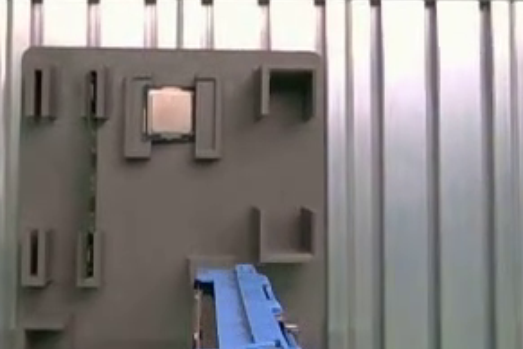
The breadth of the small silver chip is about 30 mm.
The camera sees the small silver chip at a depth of 477 mm.
